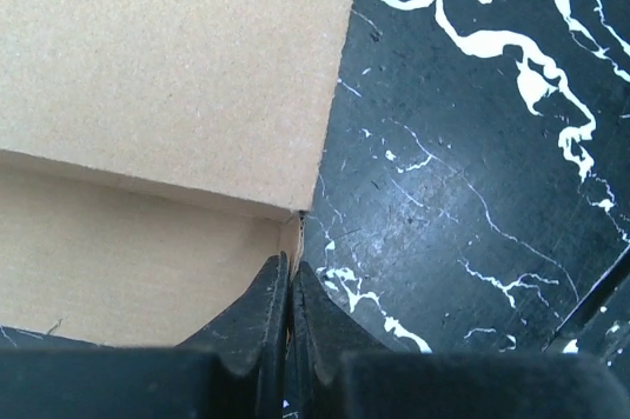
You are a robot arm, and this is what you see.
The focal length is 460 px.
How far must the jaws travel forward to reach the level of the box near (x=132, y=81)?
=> That'd be 2.8 centimeters.
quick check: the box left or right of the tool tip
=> Left, no doubt.
